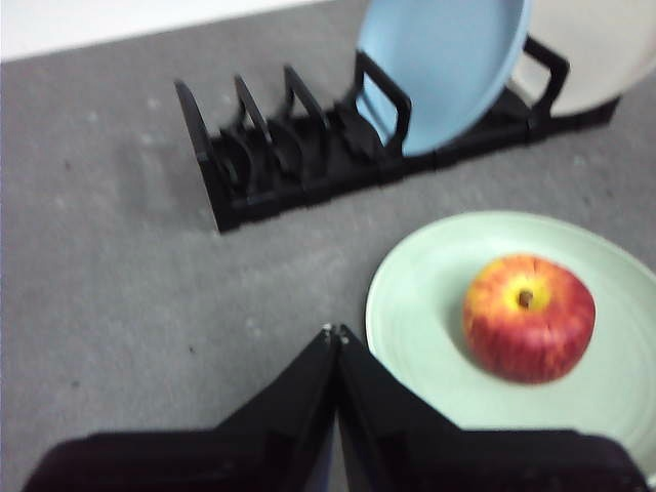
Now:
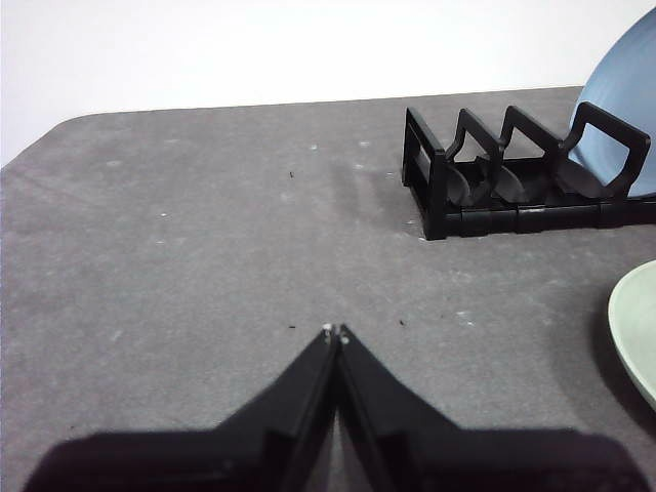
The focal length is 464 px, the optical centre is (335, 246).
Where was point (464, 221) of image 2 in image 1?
[252, 208]
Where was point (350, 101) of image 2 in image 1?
[136, 38]
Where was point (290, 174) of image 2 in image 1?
[66, 165]
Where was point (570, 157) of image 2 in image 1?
[358, 105]
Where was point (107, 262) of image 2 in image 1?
out of view
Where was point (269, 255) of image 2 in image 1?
[44, 292]
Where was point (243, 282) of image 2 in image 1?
[16, 337]
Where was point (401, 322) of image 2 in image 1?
[190, 349]
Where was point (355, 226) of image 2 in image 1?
[143, 229]
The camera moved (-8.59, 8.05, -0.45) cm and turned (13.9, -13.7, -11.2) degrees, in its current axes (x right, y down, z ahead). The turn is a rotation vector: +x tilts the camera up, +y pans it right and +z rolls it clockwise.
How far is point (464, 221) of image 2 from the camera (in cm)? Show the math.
Match in image 1: (252, 208)
Lens distortion: small
With the camera's turn undone = (252, 208) rotated by (-13.9, 13.7, 11.2) degrees = (361, 316)
Shift in x = 361 - 464 = -103 px
Pixels from centre = 361 - 335 = 26 px
Depth = (focal length × move right - pixels from centre × move ahead) / shift = (464 × (-8.59) - 26 × (-0.45)) / (-103) = (-3985.76 - (-11.7)) / (-103) = -3974.06 / (-103) = 38.6 cm
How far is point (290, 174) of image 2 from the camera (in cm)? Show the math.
Match in image 1: (66, 165)
Lens distortion: small
With the camera's turn undone = (66, 165) rotated by (-13.9, 13.7, 11.2) degrees = (210, 246)
Shift in x = 210 - 290 = -80 px
Pixels from centre = 210 - 335 = -125 px
Depth = (focal length × move right - pixels from centre × move ahead) / shift = (464 × (-8.59) - (-125) × (-0.45)) / (-80) = (-3985.76 - 56.25) / (-80) = -4042.01 / (-80) = 50.5 cm
